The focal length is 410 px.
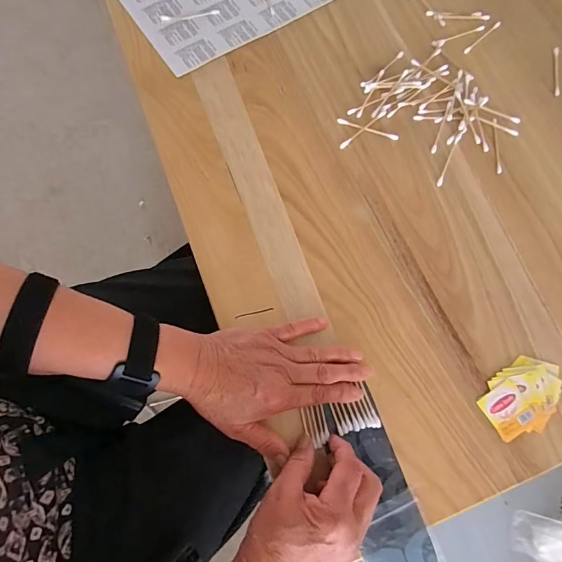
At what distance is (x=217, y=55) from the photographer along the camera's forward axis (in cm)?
48.2

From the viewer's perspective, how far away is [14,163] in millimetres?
990

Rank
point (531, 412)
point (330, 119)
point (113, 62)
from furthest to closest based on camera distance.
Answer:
1. point (113, 62)
2. point (330, 119)
3. point (531, 412)

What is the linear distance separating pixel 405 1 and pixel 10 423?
2.026 feet

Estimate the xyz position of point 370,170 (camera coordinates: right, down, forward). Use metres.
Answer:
(0.099, -0.121, 0.452)

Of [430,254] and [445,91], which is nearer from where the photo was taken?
[430,254]

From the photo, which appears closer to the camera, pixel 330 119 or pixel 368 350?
pixel 368 350

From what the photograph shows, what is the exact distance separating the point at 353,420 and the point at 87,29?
46.00 inches

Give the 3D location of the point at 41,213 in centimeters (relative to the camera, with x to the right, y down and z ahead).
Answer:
(-56.4, -15.7, 94.8)

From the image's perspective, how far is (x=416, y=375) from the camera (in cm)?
39.0

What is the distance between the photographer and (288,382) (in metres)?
0.355

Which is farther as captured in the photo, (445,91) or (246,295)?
(445,91)

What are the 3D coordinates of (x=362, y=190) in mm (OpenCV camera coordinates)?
(88, -97, 444)

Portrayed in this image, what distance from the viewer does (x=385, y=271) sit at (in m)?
0.419

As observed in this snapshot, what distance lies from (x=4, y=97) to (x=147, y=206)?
0.491 meters

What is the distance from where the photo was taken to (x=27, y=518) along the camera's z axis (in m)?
0.239

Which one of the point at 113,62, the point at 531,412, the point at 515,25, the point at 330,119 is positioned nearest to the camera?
the point at 531,412

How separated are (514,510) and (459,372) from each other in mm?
151

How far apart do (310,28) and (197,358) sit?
42.2cm

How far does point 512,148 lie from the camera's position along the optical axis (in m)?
0.469

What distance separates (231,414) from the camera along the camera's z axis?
0.339 metres

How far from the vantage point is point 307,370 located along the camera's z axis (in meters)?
0.365

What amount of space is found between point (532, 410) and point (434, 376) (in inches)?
3.65
